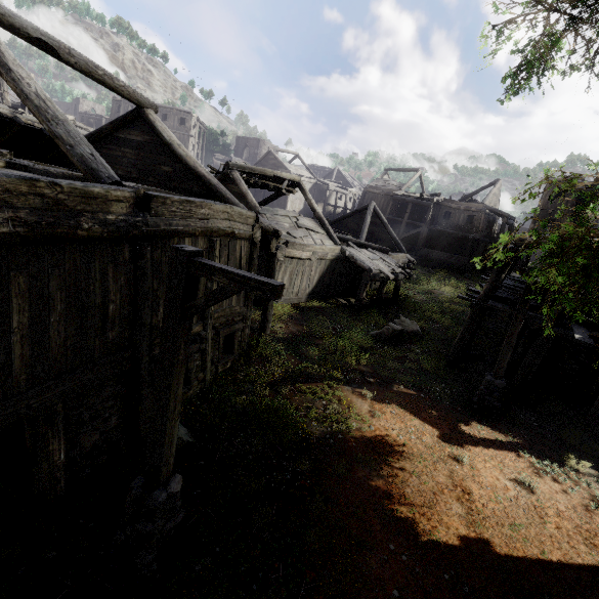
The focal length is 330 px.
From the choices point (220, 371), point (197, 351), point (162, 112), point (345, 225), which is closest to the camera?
point (197, 351)

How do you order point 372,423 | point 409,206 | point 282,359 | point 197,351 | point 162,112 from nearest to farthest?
1. point 197,351
2. point 372,423
3. point 282,359
4. point 409,206
5. point 162,112

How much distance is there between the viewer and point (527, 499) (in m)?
7.75

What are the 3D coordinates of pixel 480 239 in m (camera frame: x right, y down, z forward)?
(17.52, -5.86, 31.04)

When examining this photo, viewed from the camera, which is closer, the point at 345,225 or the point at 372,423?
the point at 372,423

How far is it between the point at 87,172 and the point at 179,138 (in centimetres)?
4476

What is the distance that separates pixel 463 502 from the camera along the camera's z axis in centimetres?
734

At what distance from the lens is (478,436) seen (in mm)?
9719

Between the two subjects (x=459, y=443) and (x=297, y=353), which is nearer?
(x=459, y=443)

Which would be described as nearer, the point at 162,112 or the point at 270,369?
the point at 270,369

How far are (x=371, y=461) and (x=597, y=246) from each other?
6847mm

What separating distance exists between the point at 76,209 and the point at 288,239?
39.0ft

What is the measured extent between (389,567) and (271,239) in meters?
9.83

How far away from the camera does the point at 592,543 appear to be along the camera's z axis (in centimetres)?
687

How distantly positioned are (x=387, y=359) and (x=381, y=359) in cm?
27

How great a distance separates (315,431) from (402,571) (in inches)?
135

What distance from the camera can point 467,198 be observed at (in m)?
36.2

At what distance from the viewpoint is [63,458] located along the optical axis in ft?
18.1

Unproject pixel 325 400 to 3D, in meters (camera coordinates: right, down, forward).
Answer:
(0.78, 3.05, 9.95)

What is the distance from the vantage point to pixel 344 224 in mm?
29474

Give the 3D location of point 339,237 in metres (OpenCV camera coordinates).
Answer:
(2.74, -4.28, 22.16)

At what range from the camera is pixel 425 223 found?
113ft

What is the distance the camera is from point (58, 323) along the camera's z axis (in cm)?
493
